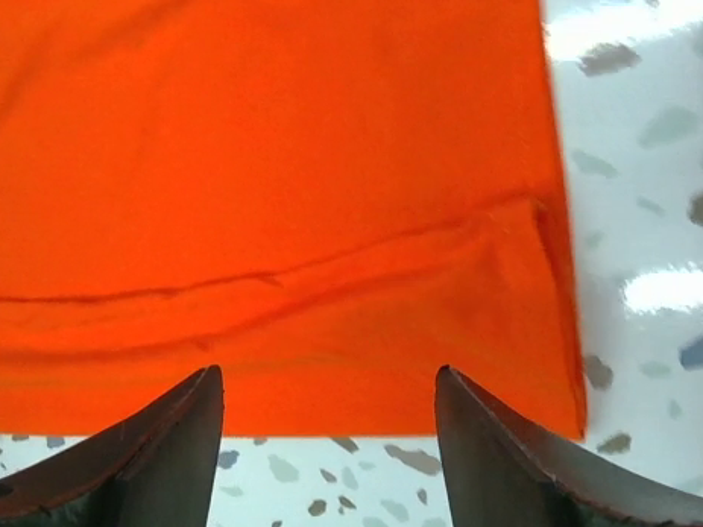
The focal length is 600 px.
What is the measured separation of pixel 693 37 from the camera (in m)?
0.226

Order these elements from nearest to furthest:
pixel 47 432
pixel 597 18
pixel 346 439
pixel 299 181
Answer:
pixel 597 18
pixel 299 181
pixel 346 439
pixel 47 432

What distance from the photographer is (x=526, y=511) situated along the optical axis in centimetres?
7.7

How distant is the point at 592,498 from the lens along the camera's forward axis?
67 millimetres

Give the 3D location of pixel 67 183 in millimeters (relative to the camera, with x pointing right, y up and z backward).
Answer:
(-160, 45, -333)

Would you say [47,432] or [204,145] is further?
[47,432]

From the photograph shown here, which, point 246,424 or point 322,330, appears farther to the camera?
point 246,424

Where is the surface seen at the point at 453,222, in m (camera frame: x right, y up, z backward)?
(0.045, 0.018, -0.268)

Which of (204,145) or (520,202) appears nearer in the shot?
(520,202)

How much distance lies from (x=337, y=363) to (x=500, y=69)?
15.4cm

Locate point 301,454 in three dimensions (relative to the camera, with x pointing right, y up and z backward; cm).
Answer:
(-2.8, -10.6, -32.3)

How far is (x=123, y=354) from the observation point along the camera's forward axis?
34.4 cm

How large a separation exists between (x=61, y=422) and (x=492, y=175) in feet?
1.017

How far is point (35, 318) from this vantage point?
36.1 cm

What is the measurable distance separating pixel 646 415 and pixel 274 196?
0.644ft

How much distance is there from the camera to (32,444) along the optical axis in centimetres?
39.5

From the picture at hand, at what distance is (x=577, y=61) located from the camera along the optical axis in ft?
0.786

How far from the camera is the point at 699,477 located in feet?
0.839

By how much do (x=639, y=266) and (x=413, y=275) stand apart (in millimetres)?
94

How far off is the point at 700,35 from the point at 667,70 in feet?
0.049

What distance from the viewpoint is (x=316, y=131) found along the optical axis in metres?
0.280

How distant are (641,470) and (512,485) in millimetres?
218

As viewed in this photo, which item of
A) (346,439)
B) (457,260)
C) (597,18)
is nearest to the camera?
(597,18)
